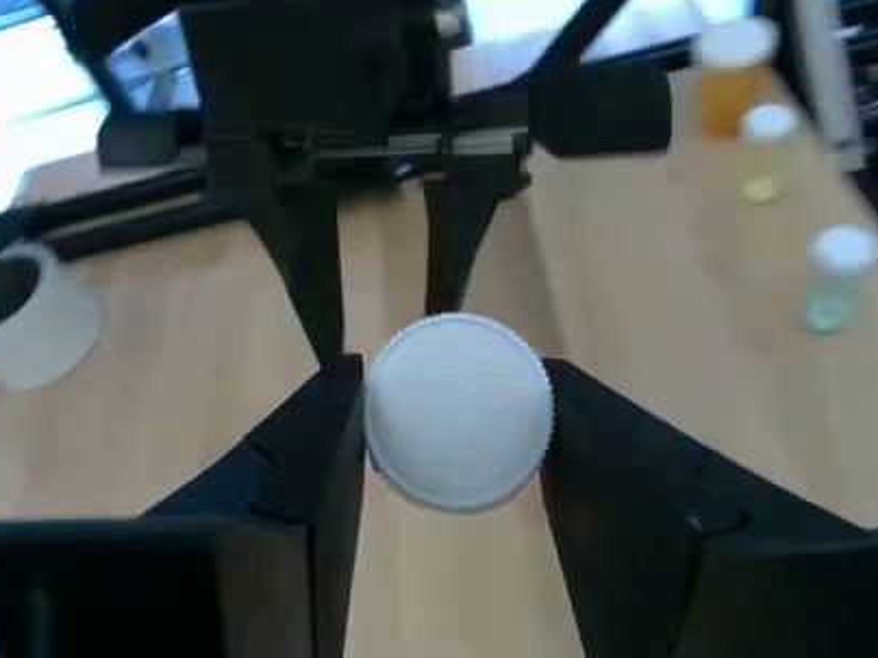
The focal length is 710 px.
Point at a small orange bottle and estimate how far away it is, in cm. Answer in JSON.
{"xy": [733, 48], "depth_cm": 45.1}
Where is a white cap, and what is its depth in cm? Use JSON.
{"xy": [459, 394], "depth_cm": 9.8}
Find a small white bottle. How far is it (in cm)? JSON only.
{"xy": [846, 244], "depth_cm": 34.5}
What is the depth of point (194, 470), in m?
0.489
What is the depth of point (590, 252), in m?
0.461
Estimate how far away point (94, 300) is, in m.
0.615
